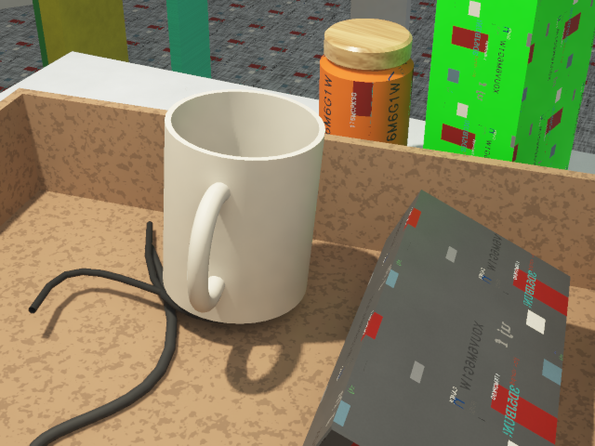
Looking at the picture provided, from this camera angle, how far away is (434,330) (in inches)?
15.22

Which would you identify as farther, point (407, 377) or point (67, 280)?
point (67, 280)

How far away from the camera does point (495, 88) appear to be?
0.49 meters

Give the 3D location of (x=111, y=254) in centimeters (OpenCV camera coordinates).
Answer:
(-11.5, 1.9, 54.5)

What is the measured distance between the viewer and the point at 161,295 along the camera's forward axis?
48.7cm

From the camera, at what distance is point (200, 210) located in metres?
0.40

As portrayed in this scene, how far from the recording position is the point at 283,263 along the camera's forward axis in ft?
1.49

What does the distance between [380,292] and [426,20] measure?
10.454ft

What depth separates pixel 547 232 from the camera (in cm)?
50.7

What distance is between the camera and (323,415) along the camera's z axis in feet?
1.16

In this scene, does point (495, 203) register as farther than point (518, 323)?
Yes

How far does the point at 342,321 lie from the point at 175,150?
13.8cm

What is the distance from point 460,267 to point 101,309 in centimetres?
20.4

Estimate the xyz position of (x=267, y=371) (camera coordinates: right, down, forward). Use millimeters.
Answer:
(-16, 77, 458)

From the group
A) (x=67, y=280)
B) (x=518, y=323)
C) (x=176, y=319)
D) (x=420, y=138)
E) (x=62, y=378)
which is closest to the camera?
(x=518, y=323)

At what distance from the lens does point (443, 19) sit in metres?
0.49

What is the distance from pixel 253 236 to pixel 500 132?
163 millimetres
